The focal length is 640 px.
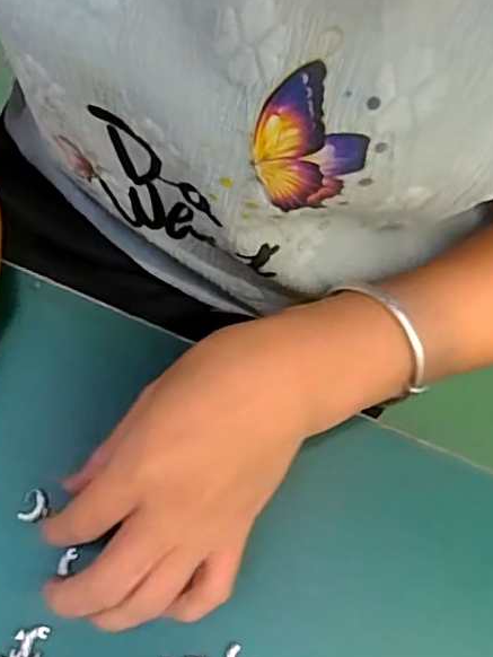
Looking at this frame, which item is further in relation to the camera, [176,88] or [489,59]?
[176,88]

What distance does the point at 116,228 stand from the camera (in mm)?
367

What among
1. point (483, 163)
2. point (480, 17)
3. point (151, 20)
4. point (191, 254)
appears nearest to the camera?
point (480, 17)

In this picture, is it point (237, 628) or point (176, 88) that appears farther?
point (237, 628)

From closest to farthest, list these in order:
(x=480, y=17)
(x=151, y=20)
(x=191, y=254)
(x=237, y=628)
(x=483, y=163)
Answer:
1. (x=480, y=17)
2. (x=151, y=20)
3. (x=483, y=163)
4. (x=237, y=628)
5. (x=191, y=254)

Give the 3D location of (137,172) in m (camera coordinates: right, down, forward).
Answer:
(-0.045, -0.064, 0.263)

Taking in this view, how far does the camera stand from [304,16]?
0.608 ft

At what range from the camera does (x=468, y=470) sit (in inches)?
11.49

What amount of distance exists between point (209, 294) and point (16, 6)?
0.189 meters

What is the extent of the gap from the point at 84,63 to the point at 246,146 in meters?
0.061

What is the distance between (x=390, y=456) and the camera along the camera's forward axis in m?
0.286

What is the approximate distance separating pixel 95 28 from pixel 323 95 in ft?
0.248

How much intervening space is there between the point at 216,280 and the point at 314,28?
0.163 meters

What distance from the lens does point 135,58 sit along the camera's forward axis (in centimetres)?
20.5

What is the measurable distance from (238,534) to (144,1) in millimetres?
189

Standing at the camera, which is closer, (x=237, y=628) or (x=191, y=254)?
(x=237, y=628)

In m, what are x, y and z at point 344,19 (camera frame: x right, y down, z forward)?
(0.027, -0.086, 0.183)

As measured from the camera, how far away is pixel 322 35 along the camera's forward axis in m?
0.186

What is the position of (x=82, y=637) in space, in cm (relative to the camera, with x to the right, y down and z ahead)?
(-6.7, 12.6, 25.6)

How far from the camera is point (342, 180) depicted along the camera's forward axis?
216 millimetres

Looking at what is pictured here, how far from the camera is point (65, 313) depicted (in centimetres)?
31.1

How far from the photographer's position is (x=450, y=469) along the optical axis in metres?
0.292
